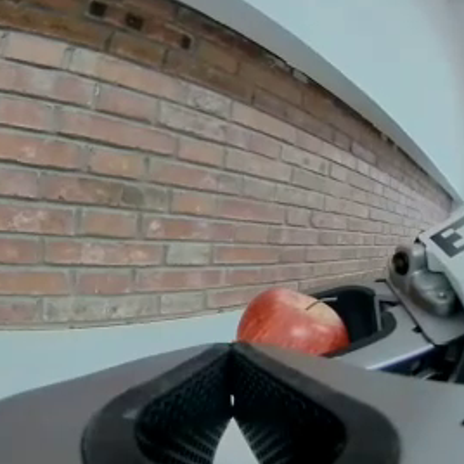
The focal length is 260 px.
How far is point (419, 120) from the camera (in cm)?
103.0
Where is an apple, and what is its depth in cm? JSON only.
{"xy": [290, 322], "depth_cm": 15.4}
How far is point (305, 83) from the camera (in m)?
0.733
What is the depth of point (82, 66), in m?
0.399
